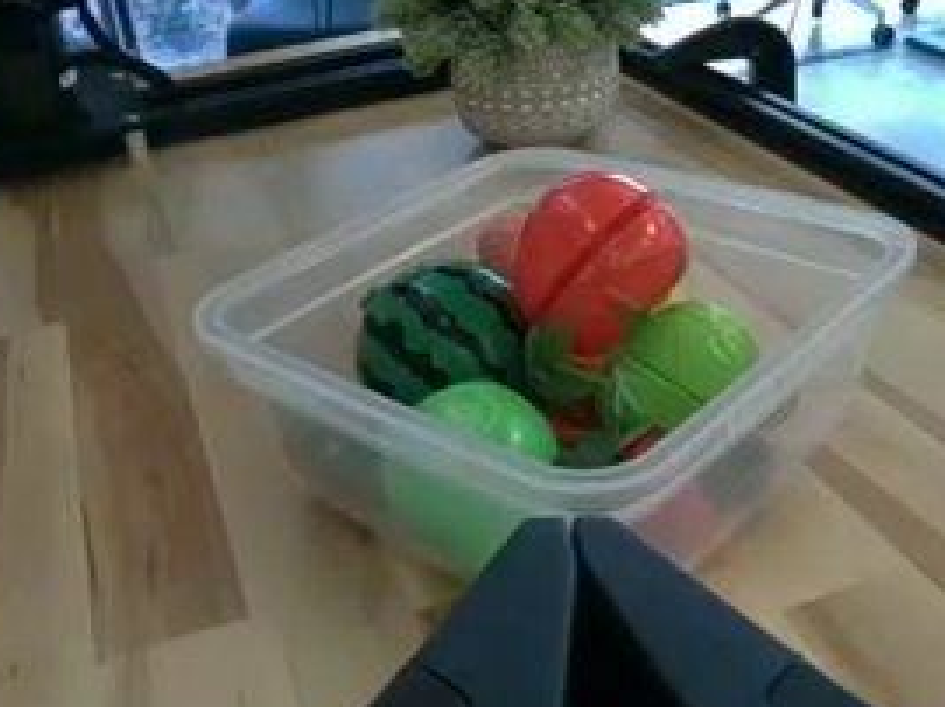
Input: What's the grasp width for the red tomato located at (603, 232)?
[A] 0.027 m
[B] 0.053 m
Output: B
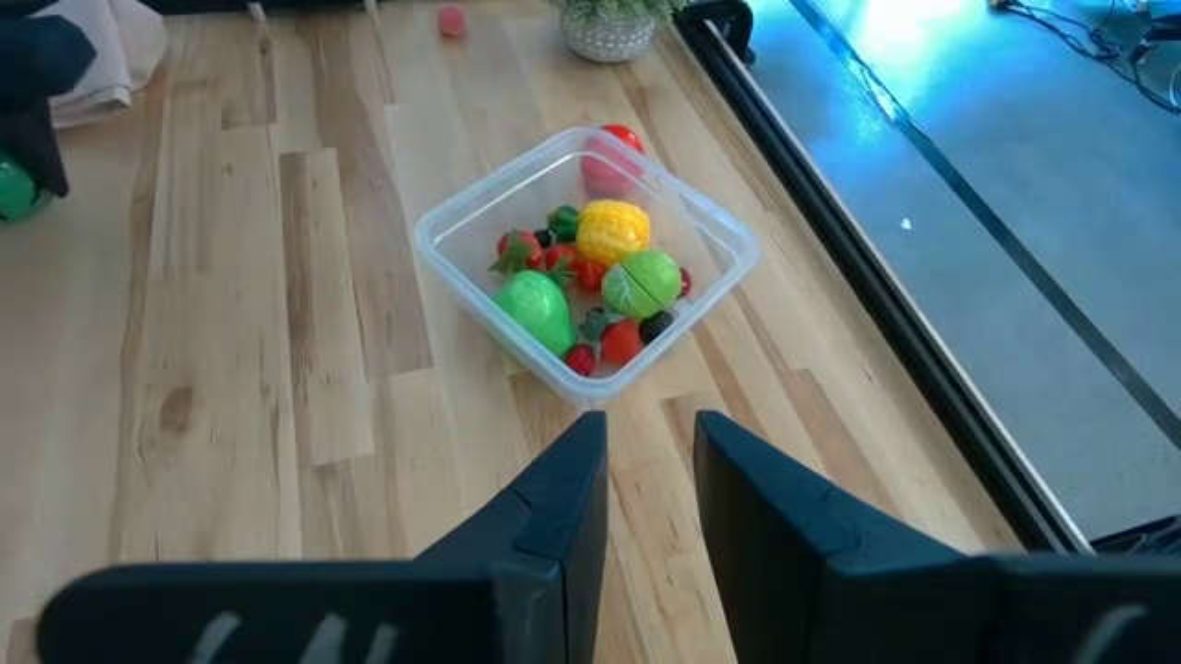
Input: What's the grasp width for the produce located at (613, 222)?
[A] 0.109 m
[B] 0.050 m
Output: B
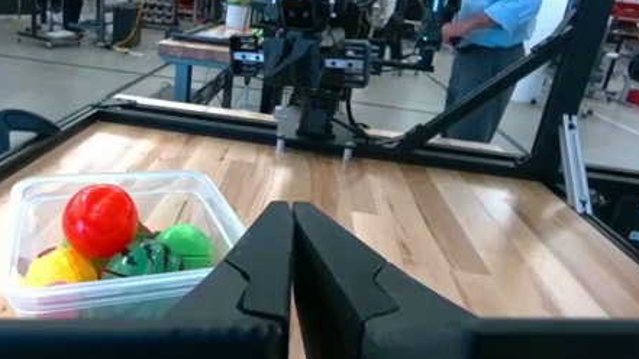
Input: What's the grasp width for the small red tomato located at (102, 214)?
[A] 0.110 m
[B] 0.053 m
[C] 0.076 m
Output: B
